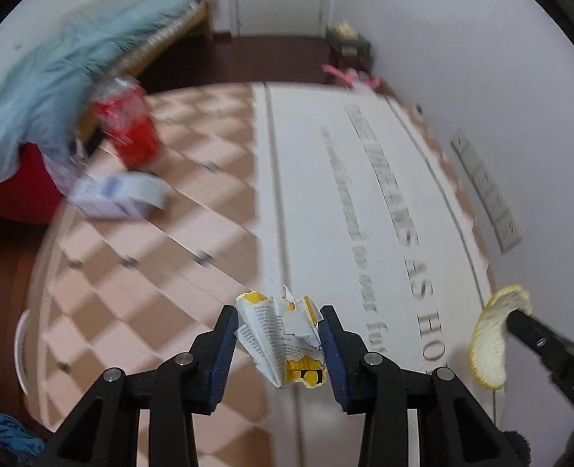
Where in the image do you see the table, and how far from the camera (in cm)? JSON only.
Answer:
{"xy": [308, 183], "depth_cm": 27.0}

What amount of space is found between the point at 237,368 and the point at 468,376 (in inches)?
9.07

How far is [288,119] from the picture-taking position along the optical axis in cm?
32.9

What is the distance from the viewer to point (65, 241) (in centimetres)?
21.5

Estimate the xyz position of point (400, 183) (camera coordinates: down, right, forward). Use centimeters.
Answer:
(-6.3, 14.0, 28.2)

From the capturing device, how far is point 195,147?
0.292 meters

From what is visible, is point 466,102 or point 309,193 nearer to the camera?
point 309,193

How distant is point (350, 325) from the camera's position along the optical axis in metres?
0.198

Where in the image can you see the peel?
[491,337]

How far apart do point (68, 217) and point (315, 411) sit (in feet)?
1.176

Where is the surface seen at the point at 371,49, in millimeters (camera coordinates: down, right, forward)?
(-1129, 524, 1146)

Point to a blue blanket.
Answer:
(45, 74)

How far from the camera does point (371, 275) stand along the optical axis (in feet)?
0.727

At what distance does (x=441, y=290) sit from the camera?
0.217 meters

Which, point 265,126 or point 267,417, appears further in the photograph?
point 265,126

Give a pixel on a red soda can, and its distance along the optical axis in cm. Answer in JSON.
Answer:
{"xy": [128, 124], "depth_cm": 22.0}

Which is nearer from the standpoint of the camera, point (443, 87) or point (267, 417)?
point (267, 417)

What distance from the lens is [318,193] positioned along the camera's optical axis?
26.4 centimetres

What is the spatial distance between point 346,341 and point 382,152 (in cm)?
29.0

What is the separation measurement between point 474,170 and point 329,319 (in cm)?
81.2

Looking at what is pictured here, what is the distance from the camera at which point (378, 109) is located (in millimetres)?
368
